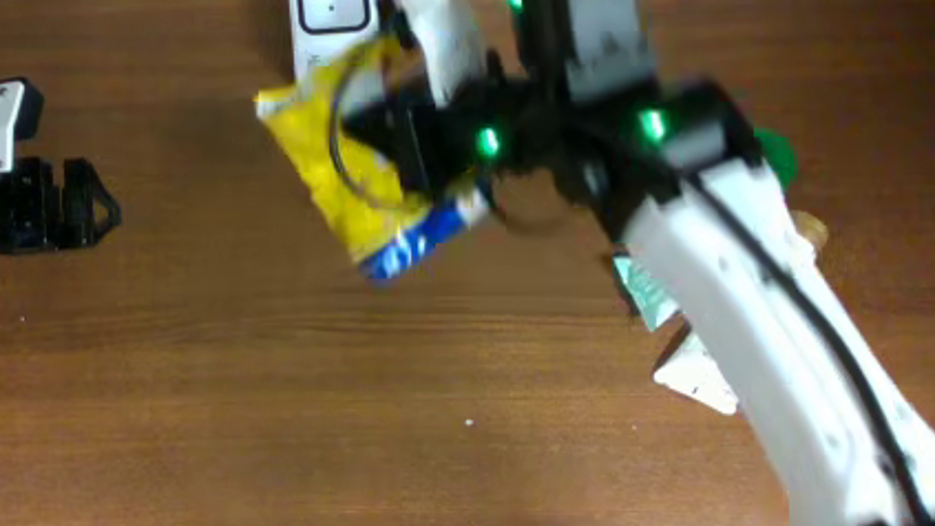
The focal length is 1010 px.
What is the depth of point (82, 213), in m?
0.724
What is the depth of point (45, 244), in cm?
71.2
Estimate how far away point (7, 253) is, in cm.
72.8
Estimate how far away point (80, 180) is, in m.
0.733
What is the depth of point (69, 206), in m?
0.728
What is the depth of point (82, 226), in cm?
72.3
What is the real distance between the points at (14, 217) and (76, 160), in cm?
6.1
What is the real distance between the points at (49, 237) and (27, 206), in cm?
2.8
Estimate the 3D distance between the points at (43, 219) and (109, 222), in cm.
7.6
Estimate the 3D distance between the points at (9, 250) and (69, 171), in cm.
7.2
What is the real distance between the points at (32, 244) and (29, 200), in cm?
3.2
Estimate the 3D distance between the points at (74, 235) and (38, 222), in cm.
2.7
